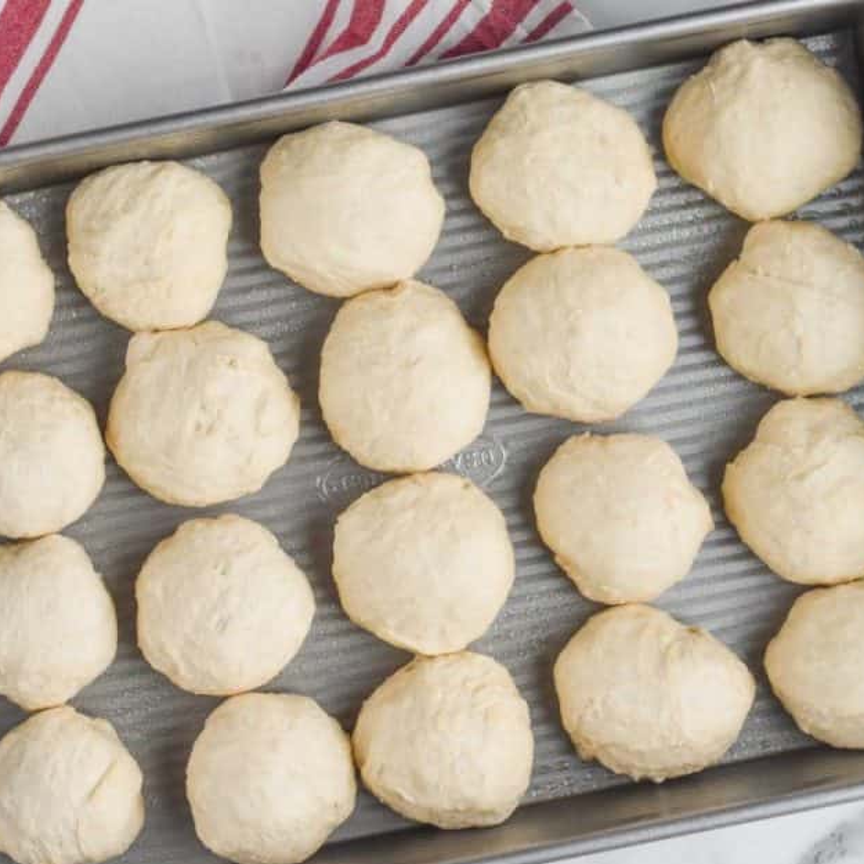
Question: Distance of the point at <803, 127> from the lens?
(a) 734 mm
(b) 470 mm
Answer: a

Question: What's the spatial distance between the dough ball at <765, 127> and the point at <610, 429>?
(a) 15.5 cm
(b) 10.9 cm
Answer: b

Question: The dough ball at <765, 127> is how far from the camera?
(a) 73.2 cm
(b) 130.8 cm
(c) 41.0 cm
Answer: a

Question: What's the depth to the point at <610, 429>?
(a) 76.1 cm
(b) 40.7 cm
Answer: a

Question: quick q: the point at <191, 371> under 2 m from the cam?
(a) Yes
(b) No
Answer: a

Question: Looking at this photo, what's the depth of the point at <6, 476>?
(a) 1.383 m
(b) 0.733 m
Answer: b

